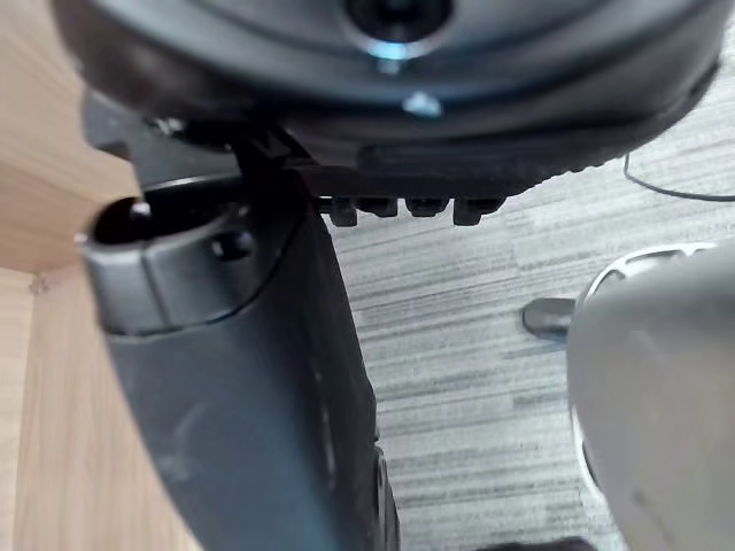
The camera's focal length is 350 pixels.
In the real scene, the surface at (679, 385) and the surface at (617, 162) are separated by 22 in, point to point.
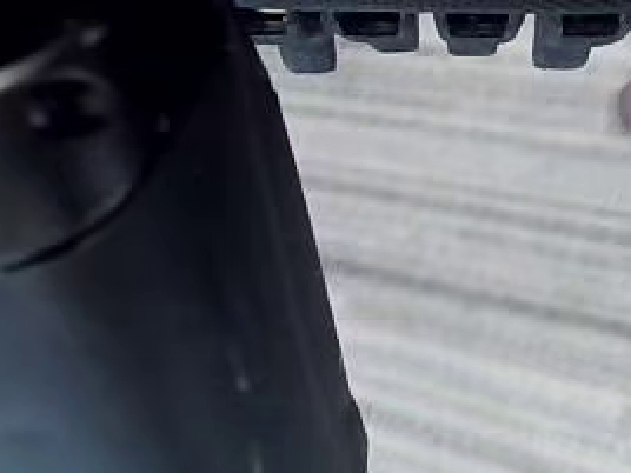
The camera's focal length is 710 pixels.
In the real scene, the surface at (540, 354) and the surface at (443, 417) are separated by 4 in, point to point.
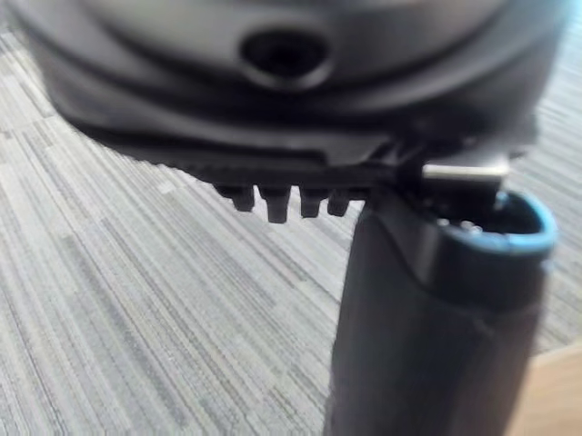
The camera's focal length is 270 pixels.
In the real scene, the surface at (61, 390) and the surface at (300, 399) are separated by 13 in, point to point.
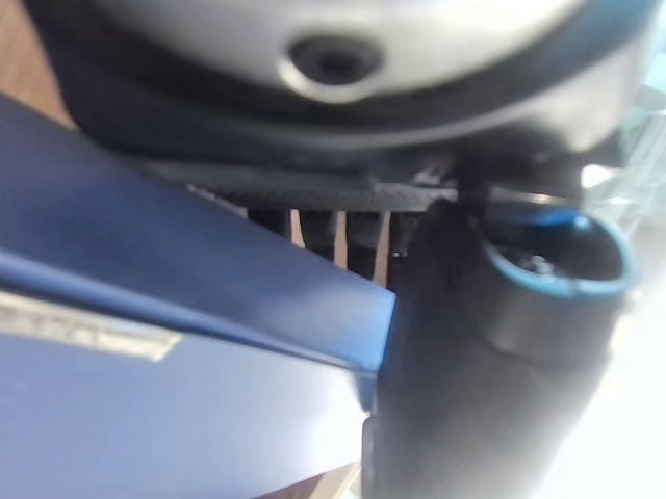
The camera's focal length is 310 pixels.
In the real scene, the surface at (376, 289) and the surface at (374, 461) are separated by 2 in, point to point.
